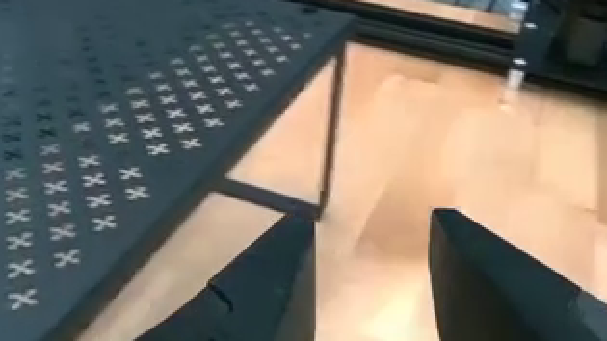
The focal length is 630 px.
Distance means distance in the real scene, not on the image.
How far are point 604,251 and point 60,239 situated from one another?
379 mm

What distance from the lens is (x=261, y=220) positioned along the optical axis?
0.437 m

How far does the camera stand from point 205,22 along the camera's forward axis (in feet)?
1.078

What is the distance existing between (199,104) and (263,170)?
0.241 metres

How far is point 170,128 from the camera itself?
237mm

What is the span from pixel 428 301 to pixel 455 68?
368 mm

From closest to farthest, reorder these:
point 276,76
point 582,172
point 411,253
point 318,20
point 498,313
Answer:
point 498,313 → point 276,76 → point 318,20 → point 411,253 → point 582,172

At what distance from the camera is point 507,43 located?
0.696 meters

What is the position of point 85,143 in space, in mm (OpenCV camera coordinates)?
(-79, -10, 225)

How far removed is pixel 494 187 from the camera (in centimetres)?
49.6

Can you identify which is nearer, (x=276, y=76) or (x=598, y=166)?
(x=276, y=76)

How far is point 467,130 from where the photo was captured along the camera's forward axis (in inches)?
22.41

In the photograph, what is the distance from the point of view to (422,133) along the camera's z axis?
0.562 metres

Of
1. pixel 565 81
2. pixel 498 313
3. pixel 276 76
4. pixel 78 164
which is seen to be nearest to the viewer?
pixel 498 313

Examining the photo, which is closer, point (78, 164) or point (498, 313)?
point (498, 313)

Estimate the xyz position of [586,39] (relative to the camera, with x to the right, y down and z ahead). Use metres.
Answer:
(0.277, -0.128, 0.598)

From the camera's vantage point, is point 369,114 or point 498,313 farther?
point 369,114

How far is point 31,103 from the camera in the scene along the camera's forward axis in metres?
0.246

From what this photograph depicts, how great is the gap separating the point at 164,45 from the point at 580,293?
257 millimetres

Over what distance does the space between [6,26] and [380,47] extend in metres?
0.481

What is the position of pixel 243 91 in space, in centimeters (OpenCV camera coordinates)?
(-2.6, -3.4, 26.8)

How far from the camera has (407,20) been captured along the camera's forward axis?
28.66 inches

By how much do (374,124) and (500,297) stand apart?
1.640 ft
